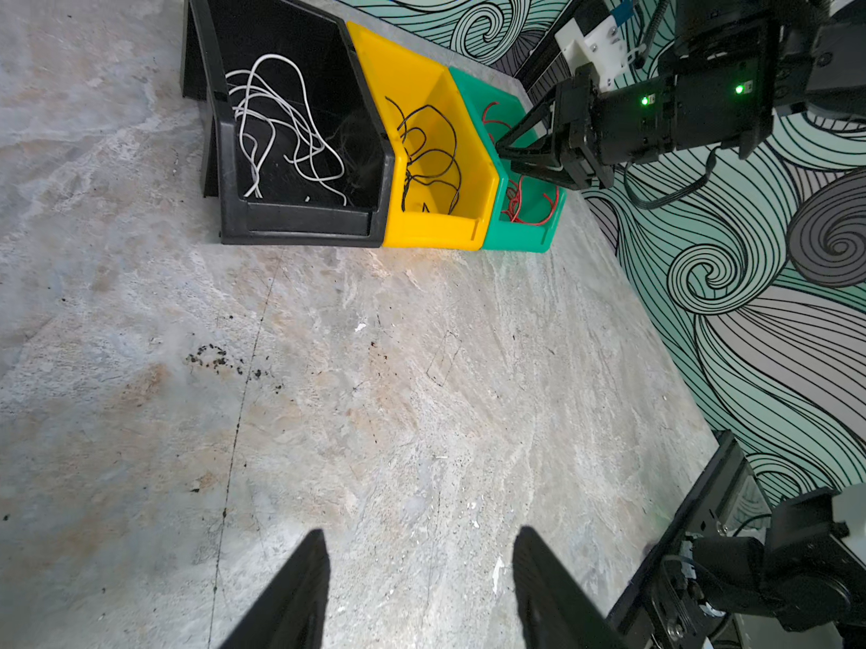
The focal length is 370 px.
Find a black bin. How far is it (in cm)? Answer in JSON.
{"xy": [235, 30], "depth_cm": 28.5}
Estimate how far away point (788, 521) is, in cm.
32.5
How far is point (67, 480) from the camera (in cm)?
17.3
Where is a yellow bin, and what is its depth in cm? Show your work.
Position in the image: (408, 79)
Edge pixels: (415, 53), (446, 247)
Size in pixels = √((446 - 415)² + (247 - 53)²) = 196 px
True size ≈ 18.7 cm
Depth = focal length × true size / size in pixels = 370 × 18.7 / 196 = 35.3 cm
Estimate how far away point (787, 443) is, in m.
0.567
